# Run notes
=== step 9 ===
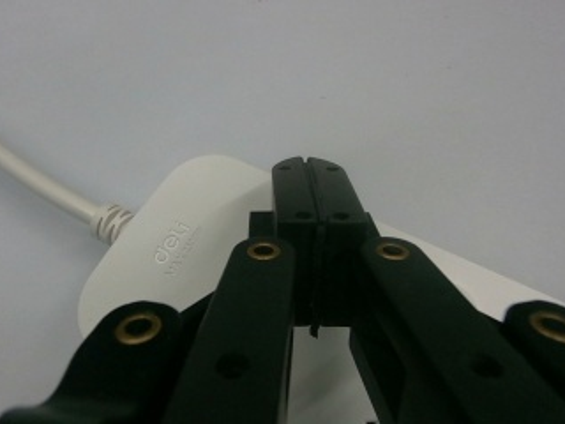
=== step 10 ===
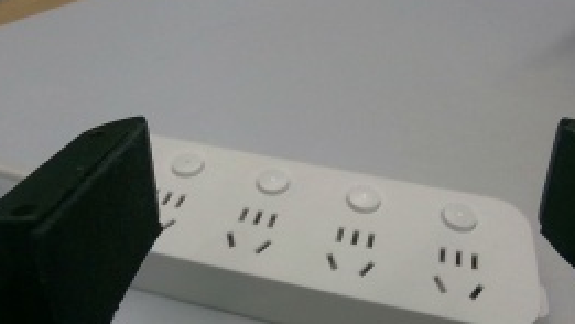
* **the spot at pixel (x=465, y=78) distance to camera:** 34.7 centimetres
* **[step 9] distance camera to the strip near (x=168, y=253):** 10.6 centimetres
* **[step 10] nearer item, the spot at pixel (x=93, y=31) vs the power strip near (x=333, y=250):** The power strip near (x=333, y=250)
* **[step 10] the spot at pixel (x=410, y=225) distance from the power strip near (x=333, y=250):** 3.6 centimetres
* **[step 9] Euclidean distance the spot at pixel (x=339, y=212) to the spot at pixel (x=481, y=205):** 9.3 centimetres
